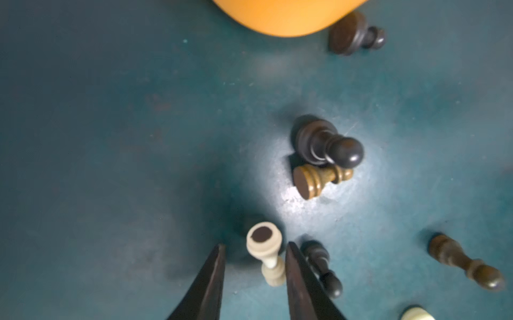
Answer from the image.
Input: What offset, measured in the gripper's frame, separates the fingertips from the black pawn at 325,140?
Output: right: 29 mm, up: 60 mm, forward: 5 mm
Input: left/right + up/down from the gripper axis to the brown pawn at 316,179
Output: right: 27 mm, up: 44 mm
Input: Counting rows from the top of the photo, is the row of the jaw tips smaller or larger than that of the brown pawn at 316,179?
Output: larger
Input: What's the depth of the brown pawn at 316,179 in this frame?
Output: 79 mm
